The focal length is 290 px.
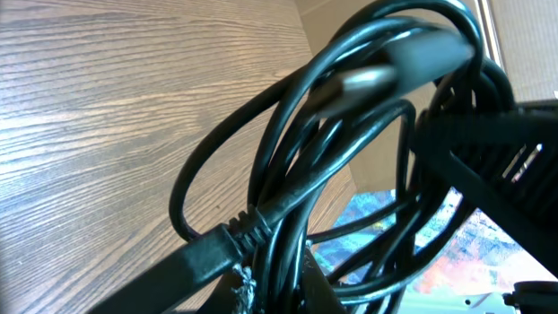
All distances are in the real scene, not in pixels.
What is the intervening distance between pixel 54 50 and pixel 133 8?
14.2 centimetres

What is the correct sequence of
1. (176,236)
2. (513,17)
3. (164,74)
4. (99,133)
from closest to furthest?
1. (99,133)
2. (176,236)
3. (164,74)
4. (513,17)

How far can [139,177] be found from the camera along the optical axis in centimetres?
38.5

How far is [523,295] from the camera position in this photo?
29.8 centimetres

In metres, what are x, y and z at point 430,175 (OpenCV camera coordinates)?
(0.068, 0.008, 0.130)

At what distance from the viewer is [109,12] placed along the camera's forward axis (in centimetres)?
39.6

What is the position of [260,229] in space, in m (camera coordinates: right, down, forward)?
(-0.005, 0.020, 0.080)

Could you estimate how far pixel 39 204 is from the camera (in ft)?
0.965

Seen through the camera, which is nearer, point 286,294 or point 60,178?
point 286,294

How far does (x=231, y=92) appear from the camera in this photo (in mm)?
565

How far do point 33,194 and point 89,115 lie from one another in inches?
4.20

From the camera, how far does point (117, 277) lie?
0.339 m

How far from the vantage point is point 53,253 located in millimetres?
296

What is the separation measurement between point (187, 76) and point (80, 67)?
16.1cm

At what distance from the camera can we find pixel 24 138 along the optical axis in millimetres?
295

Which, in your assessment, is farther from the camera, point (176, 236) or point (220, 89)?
point (220, 89)

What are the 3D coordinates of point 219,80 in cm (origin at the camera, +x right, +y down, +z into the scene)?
(-11.1, -14.3, 54.4)

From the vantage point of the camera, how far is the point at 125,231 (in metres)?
0.357

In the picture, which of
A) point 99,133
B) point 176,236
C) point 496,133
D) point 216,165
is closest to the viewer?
point 496,133

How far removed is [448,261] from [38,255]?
1.036 m

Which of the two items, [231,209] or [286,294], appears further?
[231,209]

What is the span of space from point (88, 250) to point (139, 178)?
103mm

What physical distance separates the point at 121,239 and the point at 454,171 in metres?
0.363
